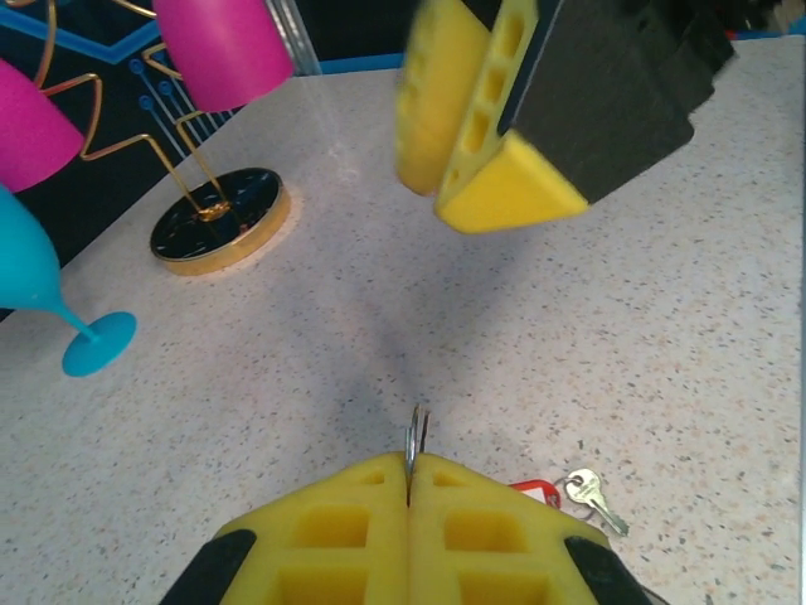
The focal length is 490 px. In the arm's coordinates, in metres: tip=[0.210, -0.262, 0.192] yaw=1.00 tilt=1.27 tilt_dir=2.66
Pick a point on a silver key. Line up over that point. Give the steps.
Silver key: at (587, 493)
Where the gripper would land: below the picture
Error right in the picture ≈ 0.044 m
Error up in the picture ≈ 0.068 m
Picture right, in the arm's axes = (cos(yaw), sin(yaw)) = (cos(1.00), sin(1.00)) = (0.540, 0.841)
Picture up, in the arm's axes = (-sin(yaw), cos(yaw)) = (-0.841, 0.540)
Move = error right × picture right + error up × picture up = 0.044 × (0.540, 0.841) + 0.068 × (-0.841, 0.540) = (-0.033, 0.074) m
Target = tip + move = (0.210, -0.262) + (-0.033, 0.074) = (0.177, -0.188) m
Length of the move = √((-0.033)² + 0.074²) = 0.081 m
Lined up to begin with (within 0.02 m)? 0.081 ≥ 0.02, so no
